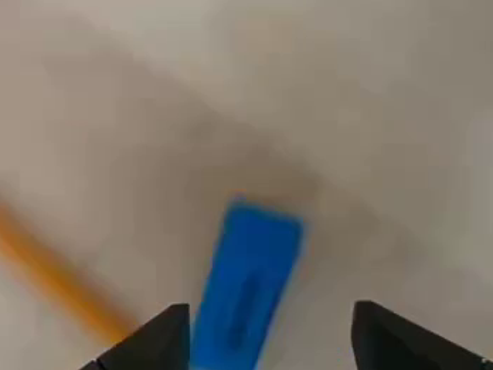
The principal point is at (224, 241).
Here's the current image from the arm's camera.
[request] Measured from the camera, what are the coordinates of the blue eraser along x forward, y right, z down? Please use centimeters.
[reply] (13.2, 0.6, 1.3)
